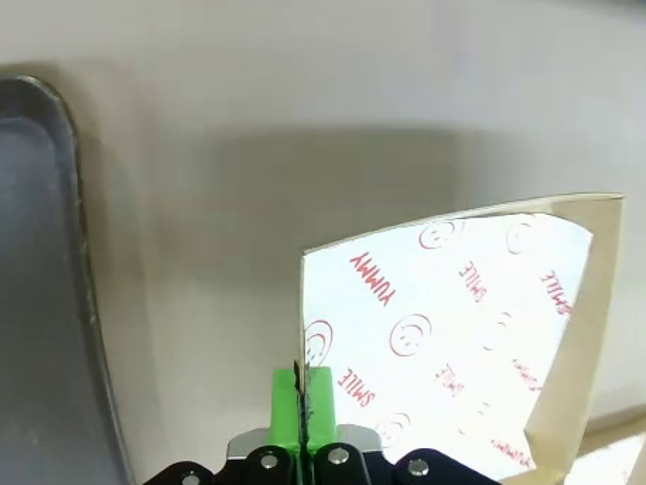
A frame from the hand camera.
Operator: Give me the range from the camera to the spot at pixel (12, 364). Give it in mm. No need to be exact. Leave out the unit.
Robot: 234
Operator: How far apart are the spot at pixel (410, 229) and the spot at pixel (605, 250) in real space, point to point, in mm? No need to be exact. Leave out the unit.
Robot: 85
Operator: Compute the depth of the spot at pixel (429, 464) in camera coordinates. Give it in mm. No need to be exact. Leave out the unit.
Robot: 98
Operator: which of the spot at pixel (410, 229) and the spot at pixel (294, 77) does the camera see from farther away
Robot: spot at pixel (294, 77)
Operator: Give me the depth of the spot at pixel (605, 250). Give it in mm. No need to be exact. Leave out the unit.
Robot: 178
